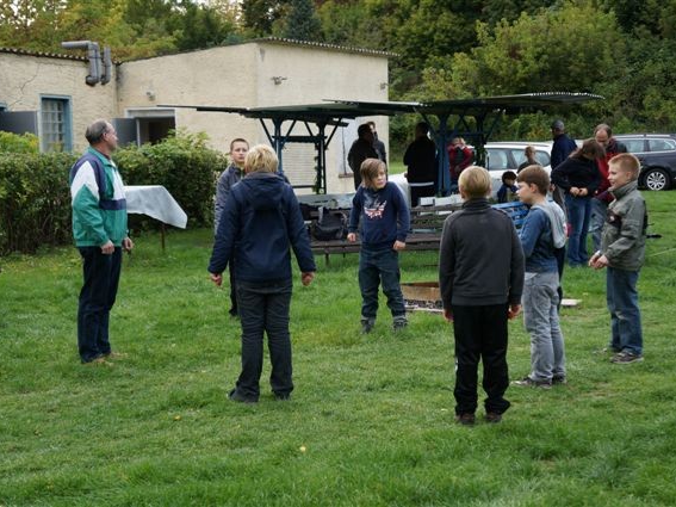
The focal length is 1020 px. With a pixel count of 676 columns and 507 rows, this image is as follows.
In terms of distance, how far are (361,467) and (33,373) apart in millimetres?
3923

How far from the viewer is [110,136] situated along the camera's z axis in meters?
8.46

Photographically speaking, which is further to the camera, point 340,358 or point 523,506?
point 340,358

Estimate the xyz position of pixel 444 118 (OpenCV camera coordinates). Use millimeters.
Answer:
(1659, -2106, 15966)

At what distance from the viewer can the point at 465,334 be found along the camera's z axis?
6299mm

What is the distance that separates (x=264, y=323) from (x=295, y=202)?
879 mm

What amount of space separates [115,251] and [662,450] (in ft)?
16.0

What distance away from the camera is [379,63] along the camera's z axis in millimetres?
26904

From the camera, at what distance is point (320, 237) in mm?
14360

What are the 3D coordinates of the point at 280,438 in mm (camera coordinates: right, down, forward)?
(-347, 1120, 6188)

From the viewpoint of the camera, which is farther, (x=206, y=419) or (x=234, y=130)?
(x=234, y=130)

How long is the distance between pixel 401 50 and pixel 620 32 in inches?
540

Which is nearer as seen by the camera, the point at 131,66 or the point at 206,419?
the point at 206,419

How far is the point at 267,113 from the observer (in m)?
16.4

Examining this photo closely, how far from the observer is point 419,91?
49587mm

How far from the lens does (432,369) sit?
318 inches

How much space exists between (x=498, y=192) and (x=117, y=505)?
12828 mm

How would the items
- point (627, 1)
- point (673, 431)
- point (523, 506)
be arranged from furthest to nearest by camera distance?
point (627, 1)
point (673, 431)
point (523, 506)

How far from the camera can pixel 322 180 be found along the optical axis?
18.0m

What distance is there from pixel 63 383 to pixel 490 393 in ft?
11.5

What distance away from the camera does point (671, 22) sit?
46.5 m

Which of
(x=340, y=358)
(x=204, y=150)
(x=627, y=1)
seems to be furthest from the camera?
(x=627, y=1)

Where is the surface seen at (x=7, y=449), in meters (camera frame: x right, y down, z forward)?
(-2.04, 1.21, 6.30)
